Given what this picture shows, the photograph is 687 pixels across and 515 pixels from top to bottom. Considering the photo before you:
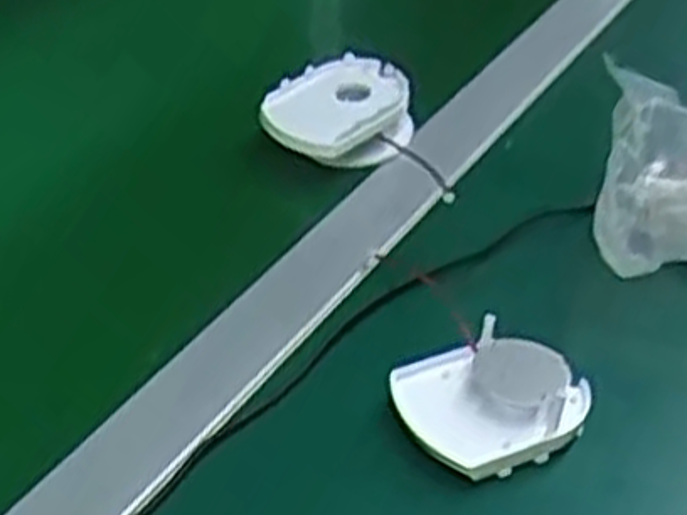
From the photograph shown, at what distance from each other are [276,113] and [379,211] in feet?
0.294

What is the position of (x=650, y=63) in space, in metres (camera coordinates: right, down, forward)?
(0.241, -0.153, 0.995)

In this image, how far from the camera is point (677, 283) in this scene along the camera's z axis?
0.601 metres

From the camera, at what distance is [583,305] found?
1.880ft

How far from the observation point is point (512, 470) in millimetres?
510

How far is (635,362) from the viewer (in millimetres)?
570

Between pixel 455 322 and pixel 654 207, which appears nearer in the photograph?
pixel 455 322

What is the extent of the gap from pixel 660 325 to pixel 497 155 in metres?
0.226

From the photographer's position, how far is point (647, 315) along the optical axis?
1.932 ft

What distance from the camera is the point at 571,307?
568mm

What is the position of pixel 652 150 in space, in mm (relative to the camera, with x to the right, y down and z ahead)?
(163, -56, 667)

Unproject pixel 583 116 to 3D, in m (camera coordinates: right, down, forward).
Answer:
(0.133, -0.078, 0.699)

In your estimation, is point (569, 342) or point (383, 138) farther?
point (383, 138)

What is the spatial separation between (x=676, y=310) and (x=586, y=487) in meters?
0.121

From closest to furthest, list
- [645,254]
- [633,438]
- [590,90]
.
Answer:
[633,438]
[645,254]
[590,90]

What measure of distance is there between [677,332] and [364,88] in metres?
0.228

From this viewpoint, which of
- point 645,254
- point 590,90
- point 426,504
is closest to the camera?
point 426,504

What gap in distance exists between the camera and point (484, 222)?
2.771 feet

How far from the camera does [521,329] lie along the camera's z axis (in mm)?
553

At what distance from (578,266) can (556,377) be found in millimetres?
79

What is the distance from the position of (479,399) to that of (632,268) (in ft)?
0.414

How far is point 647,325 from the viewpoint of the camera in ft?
1.922

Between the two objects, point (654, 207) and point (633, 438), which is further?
point (654, 207)
